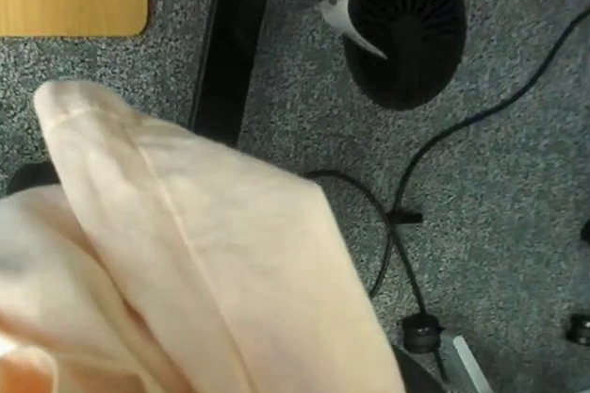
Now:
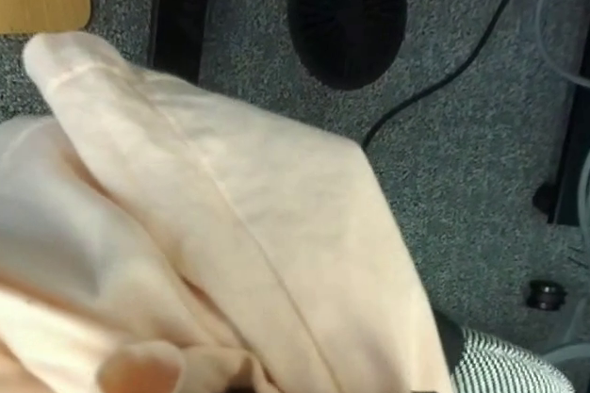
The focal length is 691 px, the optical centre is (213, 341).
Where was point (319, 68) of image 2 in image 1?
[370, 87]
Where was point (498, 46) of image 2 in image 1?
[557, 74]
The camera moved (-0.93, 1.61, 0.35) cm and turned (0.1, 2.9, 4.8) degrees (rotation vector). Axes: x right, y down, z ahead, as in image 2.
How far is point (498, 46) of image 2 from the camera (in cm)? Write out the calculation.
Match in image 1: (557, 74)
Lens distortion: small
With the camera's turn undone = (557, 74) rotated by (-0.1, -2.9, -4.8) degrees = (492, 56)
Shift in y = 56 − 46 = 10 px
Pixels from centre = 56 − 341 = -285 px
Depth = (focal length × move down − pixels from centre × move ahead) / shift = (691 × 1.61 − (-285) × 0.35) / 10 = (1112.51 − (-99.75)) / 10 = 1212.26 / 10 = 121.2 cm
